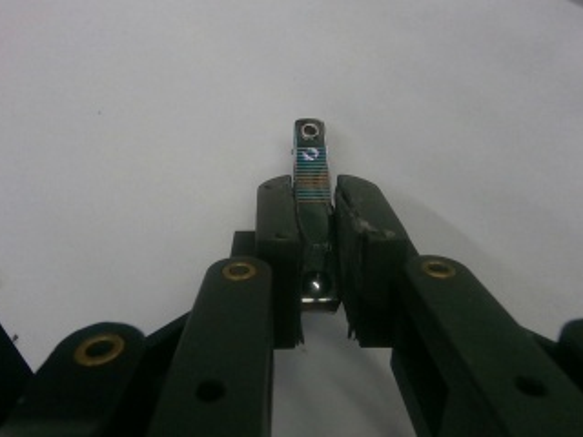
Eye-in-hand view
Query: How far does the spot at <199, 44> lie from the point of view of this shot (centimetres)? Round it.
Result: Maybe 15 centimetres.
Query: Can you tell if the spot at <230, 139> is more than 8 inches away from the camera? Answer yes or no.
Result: No.
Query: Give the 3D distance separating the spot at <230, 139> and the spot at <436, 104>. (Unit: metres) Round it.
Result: Roughly 0.07 metres in a straight line.
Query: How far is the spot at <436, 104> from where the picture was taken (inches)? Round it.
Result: It's 5 inches away.
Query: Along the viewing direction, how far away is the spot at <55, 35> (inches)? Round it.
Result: 6 inches, roughly.
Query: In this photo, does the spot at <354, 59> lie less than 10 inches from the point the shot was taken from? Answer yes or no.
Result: Yes.
